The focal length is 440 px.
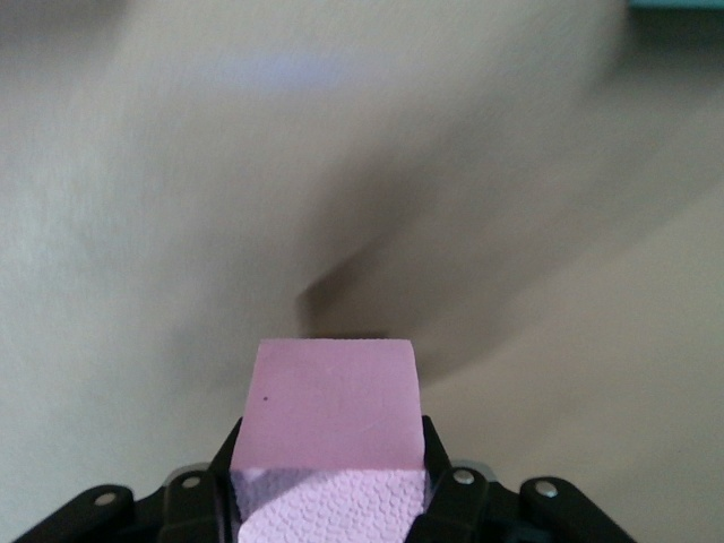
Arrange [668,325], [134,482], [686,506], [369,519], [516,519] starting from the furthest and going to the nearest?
[686,506] → [134,482] → [668,325] → [369,519] → [516,519]

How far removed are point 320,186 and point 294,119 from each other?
25mm

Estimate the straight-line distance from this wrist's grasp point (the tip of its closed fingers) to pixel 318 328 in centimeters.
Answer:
4.8

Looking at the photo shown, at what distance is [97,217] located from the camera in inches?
6.38

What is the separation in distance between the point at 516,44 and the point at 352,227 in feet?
0.279

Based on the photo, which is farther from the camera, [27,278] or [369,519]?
[27,278]

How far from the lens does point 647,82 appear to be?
0.501ft

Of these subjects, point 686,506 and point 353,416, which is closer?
point 353,416

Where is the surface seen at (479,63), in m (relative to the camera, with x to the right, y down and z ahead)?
(0.039, -0.071, 0.147)

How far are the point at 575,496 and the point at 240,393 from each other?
15.3 cm

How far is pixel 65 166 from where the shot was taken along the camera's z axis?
0.152 metres

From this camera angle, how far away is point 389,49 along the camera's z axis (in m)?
0.143

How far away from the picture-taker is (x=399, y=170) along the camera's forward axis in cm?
16.3

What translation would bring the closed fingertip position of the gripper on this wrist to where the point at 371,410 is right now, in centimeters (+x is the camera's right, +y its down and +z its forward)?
(1.3, -1.7, -2.6)

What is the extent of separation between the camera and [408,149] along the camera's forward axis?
0.159 metres

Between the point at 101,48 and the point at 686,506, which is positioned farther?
the point at 686,506

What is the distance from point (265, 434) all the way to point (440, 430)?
13.2cm

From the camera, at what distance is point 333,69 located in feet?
0.473

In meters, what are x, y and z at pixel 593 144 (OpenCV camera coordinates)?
(0.086, -0.049, 0.163)

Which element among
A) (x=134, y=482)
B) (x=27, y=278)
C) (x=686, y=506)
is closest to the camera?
(x=27, y=278)

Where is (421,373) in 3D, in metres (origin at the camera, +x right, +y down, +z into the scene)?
(0.028, 0.049, 0.213)

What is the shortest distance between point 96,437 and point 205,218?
13.6cm

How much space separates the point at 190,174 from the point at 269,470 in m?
0.104

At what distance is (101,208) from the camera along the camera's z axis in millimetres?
161

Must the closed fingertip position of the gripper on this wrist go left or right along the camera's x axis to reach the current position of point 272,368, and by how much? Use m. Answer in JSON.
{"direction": "left", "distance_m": 0.021}

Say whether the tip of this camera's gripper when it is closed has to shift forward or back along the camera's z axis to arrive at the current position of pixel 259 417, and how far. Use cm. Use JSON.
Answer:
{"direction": "back", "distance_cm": 3.0}

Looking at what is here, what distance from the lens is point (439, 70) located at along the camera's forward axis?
0.482 feet
